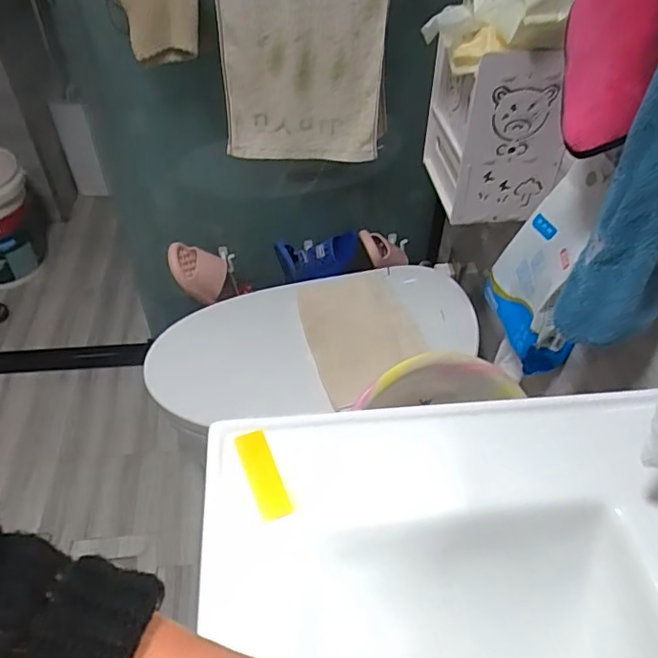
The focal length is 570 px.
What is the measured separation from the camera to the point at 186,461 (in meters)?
1.529

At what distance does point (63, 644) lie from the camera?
0.268 meters

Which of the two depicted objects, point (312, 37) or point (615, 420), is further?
point (312, 37)

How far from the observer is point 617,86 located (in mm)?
543

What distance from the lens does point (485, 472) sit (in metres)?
0.530

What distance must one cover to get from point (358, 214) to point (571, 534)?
1.306 metres

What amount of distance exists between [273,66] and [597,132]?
70.8cm

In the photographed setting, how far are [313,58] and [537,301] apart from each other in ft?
2.119

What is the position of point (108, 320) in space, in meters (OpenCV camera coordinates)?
(-0.722, -0.027, 1.865)

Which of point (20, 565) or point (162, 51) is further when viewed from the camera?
point (162, 51)

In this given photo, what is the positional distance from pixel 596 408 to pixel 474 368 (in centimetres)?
35.9

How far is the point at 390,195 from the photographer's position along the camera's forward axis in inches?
64.25

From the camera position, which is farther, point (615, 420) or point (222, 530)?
point (615, 420)

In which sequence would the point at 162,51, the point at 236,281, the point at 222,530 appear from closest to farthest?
1. the point at 222,530
2. the point at 162,51
3. the point at 236,281

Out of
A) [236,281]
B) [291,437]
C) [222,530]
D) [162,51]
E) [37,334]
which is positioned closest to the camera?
[222,530]

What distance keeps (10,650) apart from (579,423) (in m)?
0.487

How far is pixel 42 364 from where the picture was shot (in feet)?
5.622

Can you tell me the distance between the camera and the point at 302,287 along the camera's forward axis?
50.66 inches

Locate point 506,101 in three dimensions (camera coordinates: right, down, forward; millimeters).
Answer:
(238, -305, 764)

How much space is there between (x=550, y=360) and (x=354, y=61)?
0.675 m

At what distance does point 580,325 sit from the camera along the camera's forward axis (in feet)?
2.088

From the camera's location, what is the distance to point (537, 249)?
2.719 ft

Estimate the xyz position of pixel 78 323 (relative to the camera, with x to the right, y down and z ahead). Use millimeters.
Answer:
(-833, -17, 1898)
